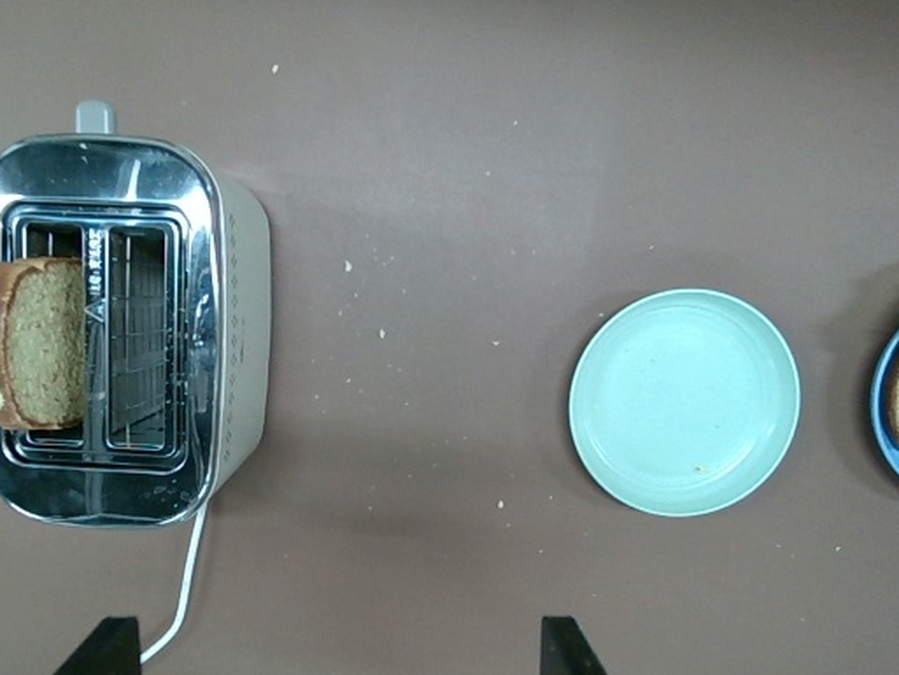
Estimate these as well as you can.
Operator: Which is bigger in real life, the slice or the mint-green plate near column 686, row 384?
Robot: mint-green plate
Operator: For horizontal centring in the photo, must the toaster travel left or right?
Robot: right
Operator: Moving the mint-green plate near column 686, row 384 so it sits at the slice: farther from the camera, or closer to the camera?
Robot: closer
